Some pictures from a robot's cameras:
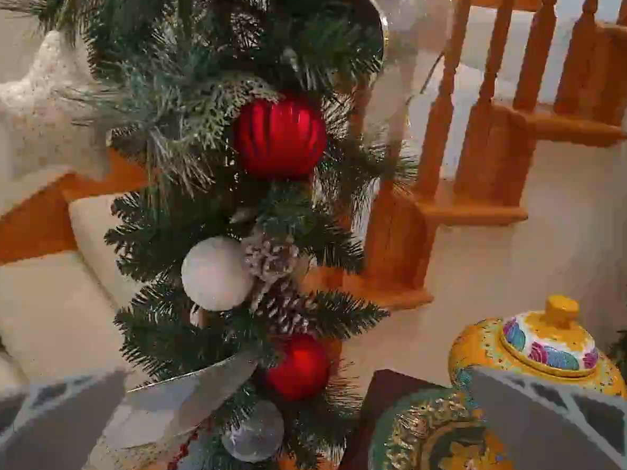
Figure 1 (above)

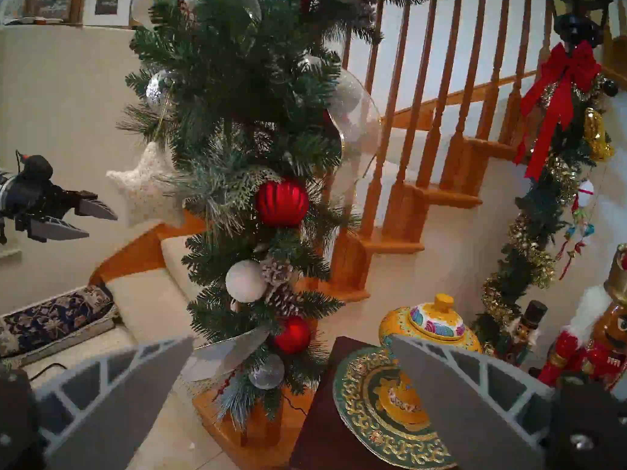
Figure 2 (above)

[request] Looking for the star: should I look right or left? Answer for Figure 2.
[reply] left
